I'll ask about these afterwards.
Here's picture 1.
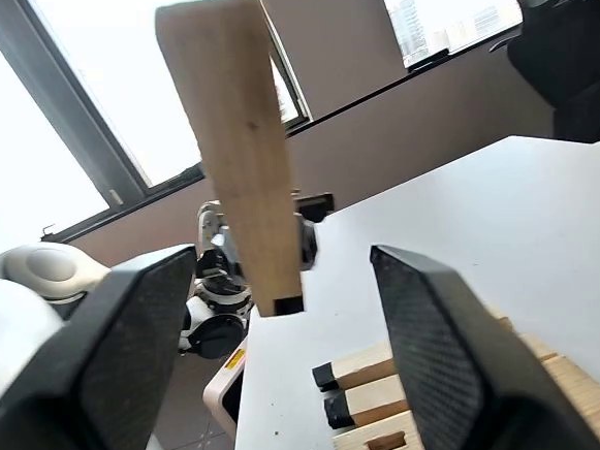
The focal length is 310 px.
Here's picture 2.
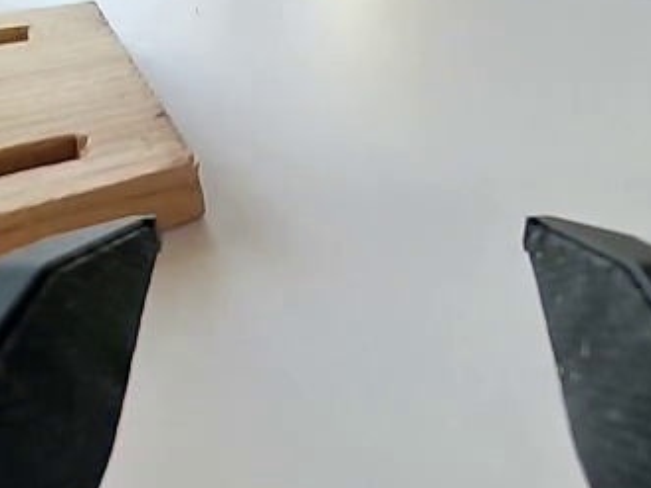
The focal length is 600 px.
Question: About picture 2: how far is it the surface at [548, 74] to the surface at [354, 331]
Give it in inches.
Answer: 7.8 in.

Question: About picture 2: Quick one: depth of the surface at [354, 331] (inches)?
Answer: 7.5 in.

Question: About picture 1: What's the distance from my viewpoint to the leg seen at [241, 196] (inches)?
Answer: 4.5 in.

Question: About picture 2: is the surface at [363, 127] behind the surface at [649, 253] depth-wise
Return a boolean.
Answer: True

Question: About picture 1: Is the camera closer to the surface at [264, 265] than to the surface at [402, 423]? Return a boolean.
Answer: True

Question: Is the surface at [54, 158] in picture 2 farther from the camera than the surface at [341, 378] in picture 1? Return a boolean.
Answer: False

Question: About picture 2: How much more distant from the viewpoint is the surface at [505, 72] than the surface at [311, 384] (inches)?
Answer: 5.0 in.

